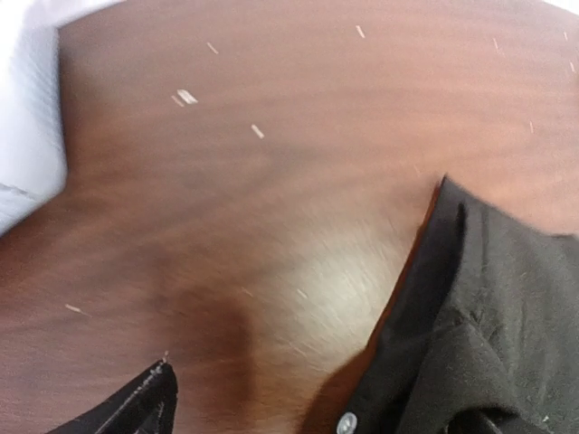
Compute the depth of the spot at <307, 265> in camera coordinates.
A: 286 mm B: 147 mm
B
Tell me the distance from the viewpoint to the spot at <458, 58>.
A: 42 mm B: 201 mm C: 92 mm D: 19 mm
B
Which is at less depth: the spot at <302, 64> or the spot at <525, 370>?
A: the spot at <302, 64> B: the spot at <525, 370>
B
I'd like the distance from the camera to the spot at <311, 142>.
A: 264 mm B: 68 mm C: 168 mm D: 106 mm
C
Need depth of the spot at <488, 121> from the camera.
A: 182 mm B: 94 mm
A
